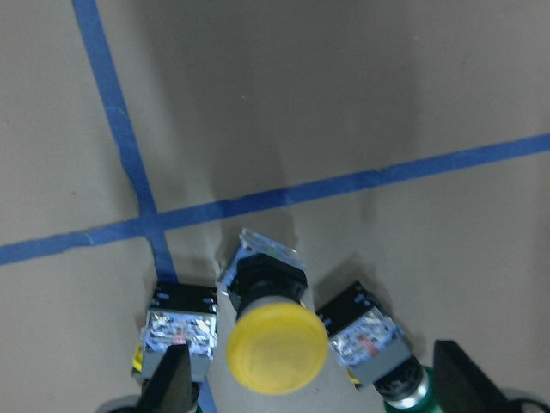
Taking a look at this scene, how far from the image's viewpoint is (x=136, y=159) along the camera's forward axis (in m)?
0.19

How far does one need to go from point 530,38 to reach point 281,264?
0.551 ft

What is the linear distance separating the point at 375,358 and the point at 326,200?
89 millimetres

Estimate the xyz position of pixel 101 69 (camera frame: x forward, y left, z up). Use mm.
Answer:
(177, 78, 62)

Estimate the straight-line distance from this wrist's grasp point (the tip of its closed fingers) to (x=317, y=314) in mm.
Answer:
72

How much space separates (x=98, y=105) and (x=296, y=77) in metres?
0.09

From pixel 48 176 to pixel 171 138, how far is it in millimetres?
61

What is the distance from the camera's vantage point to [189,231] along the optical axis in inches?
8.12

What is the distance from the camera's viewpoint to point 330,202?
21.2cm

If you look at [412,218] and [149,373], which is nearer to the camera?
[149,373]

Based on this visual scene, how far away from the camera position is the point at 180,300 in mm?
197

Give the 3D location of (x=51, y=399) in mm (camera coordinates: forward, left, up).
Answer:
(226, 129, -109)

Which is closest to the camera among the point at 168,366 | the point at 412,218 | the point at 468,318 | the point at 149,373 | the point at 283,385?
the point at 168,366

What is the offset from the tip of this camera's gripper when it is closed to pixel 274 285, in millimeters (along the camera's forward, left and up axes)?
(18, 14, 23)

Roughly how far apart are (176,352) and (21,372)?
13.9cm

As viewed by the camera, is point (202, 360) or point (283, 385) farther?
point (202, 360)

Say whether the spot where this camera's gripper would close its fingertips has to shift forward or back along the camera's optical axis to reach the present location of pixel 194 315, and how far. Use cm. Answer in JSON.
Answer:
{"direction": "forward", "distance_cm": 2.9}

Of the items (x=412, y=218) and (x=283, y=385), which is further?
(x=412, y=218)

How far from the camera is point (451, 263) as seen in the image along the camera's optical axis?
0.23 metres

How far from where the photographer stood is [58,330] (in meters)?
0.21

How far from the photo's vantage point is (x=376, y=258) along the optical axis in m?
0.23

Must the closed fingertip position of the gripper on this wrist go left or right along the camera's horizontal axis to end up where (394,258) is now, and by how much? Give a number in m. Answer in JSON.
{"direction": "right", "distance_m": 0.055}

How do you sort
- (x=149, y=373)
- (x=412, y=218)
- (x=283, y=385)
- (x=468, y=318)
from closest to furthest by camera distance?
(x=283, y=385)
(x=149, y=373)
(x=412, y=218)
(x=468, y=318)

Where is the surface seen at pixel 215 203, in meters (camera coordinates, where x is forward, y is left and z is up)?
(0.204, 0.032, 0.002)

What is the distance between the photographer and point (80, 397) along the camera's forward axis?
228 mm

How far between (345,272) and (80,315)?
146 millimetres

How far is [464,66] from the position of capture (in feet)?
0.65
